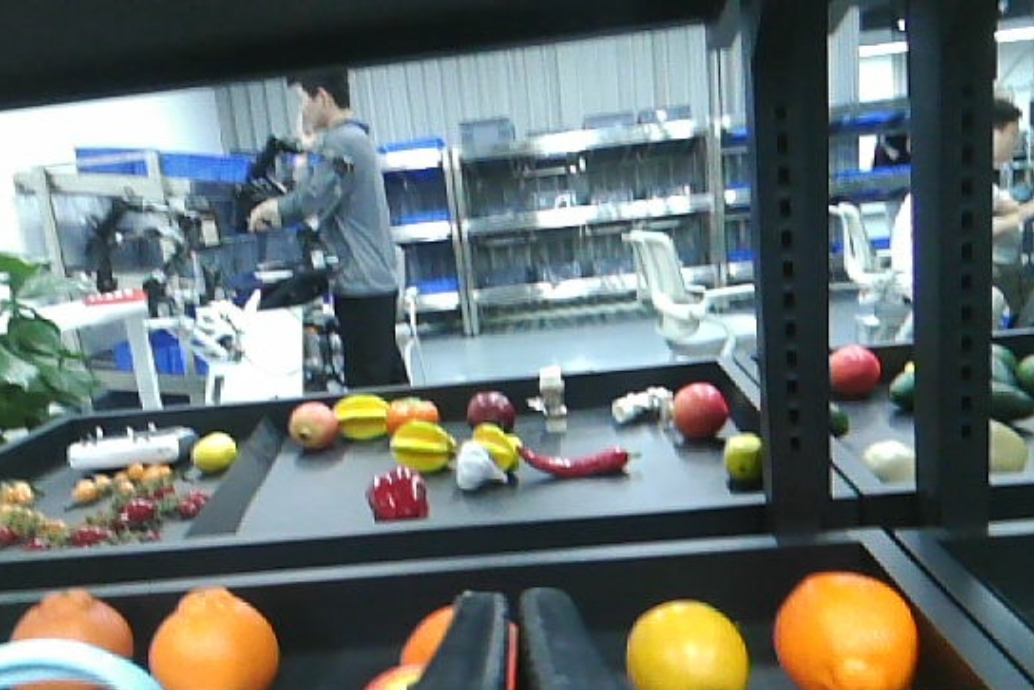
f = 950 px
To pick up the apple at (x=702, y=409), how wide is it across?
I'd estimate 73 mm.
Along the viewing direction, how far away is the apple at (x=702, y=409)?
I'd say 1288 mm.
